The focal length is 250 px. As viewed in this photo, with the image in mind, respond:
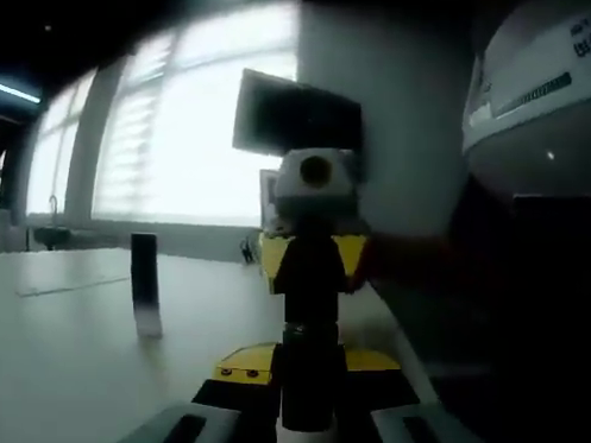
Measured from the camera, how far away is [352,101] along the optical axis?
1.17 meters

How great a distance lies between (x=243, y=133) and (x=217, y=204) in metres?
0.62

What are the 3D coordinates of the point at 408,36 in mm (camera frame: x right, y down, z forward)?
(736, -1242, 1207)

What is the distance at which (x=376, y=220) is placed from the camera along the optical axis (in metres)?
1.21

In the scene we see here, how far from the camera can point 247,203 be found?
4.653 feet

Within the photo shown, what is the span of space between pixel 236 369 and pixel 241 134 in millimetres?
969

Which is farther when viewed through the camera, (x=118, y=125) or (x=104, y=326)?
(x=118, y=125)

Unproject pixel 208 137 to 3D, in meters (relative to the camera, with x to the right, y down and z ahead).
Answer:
(-0.556, -0.549, 1.498)

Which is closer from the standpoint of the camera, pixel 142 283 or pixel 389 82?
pixel 142 283

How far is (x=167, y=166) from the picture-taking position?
155.6cm

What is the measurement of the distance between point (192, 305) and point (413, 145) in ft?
4.07

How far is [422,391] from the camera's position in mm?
158

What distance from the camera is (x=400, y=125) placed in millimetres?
1199

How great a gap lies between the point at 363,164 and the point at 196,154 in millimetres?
1028

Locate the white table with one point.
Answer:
(38, 354)

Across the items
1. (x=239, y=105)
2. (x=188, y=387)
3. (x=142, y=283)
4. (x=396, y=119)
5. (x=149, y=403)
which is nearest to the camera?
(x=149, y=403)

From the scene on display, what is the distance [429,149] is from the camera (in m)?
1.15

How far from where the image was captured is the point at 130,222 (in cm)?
160.6
